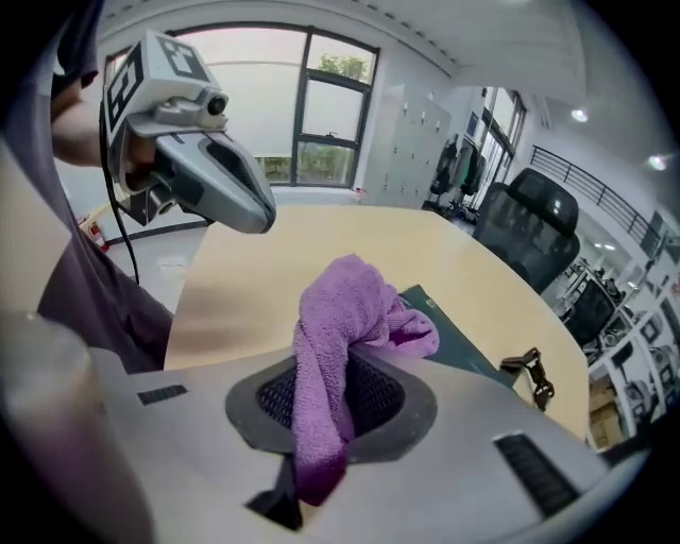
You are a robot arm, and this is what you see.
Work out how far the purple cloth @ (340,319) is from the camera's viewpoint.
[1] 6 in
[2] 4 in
[2] 4 in
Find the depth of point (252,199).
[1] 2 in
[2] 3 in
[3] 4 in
[3] 4 in
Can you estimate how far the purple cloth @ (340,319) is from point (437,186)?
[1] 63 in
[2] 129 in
[2] 129 in
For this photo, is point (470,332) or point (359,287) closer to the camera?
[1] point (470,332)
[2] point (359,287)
[2] point (359,287)
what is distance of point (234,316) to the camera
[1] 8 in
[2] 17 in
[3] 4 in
[1] 8 in
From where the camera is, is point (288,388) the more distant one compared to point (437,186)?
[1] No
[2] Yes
[1] No
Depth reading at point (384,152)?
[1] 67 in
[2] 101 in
[1] 67 in
